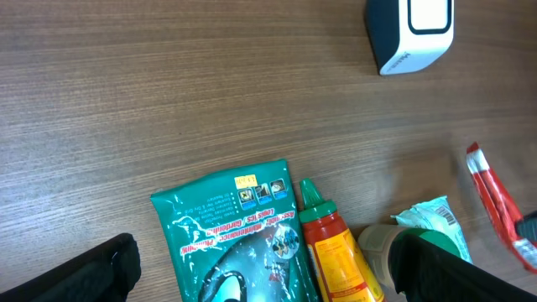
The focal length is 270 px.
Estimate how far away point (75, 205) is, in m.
0.25
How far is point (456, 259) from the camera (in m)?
0.07
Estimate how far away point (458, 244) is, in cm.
31.5
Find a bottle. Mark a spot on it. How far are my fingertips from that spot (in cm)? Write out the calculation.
Where the fingertips would meet: at (266, 248), depth ≈ 9.5 cm
Bottle: at (346, 277), depth ≈ 25.4 cm
Ahead = object depth - fingertip depth = 25.4 - 9.5 = 15.9 cm
Right of the fingertips ≈ 7.3 cm
Down from the fingertips ≈ 8.4 cm
Total distance = √(ahead² + right² + down²) = √(15.9² + 7.3² + 8.4²) = 19.4 cm
